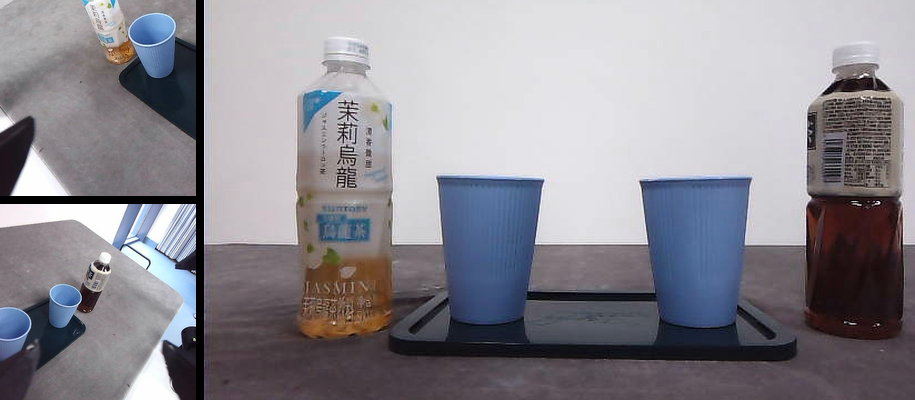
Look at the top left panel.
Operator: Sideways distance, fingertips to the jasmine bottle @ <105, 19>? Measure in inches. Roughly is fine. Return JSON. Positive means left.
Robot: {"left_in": 1}
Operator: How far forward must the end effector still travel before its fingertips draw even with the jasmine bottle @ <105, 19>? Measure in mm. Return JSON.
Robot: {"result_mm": 370}
